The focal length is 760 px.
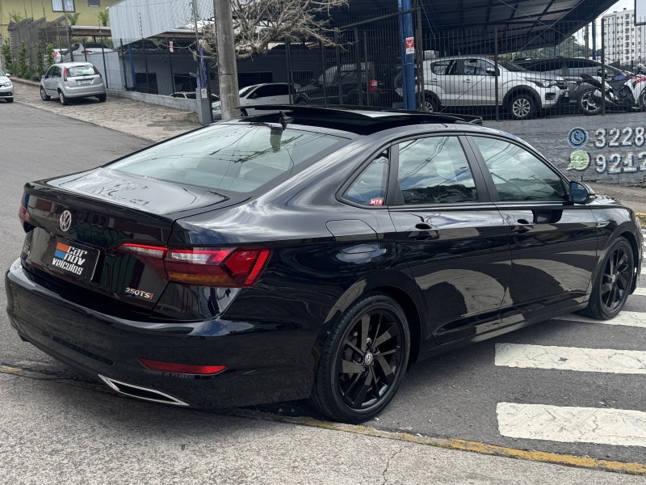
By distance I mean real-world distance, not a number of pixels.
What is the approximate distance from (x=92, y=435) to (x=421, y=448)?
5.38 feet

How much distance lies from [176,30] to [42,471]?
30.4m

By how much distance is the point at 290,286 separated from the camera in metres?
3.63

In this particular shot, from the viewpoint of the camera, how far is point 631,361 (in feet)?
17.9

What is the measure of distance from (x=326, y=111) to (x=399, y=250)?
1246mm

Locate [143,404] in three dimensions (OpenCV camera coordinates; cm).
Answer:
(-98, 89, 415)

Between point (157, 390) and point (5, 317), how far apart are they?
8.17 feet

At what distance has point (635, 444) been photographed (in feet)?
13.4

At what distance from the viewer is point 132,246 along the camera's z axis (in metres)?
3.53

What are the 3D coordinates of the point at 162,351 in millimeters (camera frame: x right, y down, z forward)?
(-729, 494, 3451)

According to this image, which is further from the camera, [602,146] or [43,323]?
[602,146]

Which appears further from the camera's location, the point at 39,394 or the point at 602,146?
the point at 602,146

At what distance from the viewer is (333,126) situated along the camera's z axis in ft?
14.8

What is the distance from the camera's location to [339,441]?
3840 mm

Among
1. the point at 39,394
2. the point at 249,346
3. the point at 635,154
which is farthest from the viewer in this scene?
the point at 635,154

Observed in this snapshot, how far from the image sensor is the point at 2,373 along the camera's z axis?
448 centimetres

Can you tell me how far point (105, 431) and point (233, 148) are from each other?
174 cm

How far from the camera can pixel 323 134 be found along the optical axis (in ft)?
14.5

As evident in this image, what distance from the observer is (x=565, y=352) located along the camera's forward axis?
18.4 ft

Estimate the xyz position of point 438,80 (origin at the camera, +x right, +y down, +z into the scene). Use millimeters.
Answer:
(2717, -3824, 17922)

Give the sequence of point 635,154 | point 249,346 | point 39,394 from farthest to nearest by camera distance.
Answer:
point 635,154, point 39,394, point 249,346

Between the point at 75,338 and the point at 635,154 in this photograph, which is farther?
the point at 635,154

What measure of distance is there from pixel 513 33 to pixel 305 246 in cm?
2408
